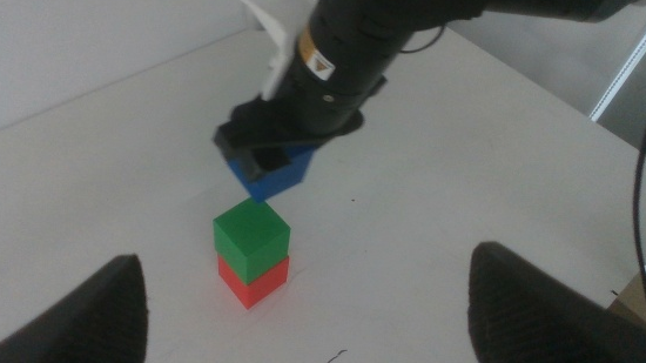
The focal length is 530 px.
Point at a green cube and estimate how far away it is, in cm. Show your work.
Pixel: (251, 232)
Opposite edges: (231, 209), (273, 266)
Span in the image = √((273 - 231)² + (266 - 209)²) = 71 px
Actual span ≈ 6.8 cm
Depth = focal length × actual span / span in the image = 530 × 6.8 / 71 = 50.8 cm
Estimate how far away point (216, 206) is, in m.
0.628
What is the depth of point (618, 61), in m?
0.831
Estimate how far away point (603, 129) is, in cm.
74.4
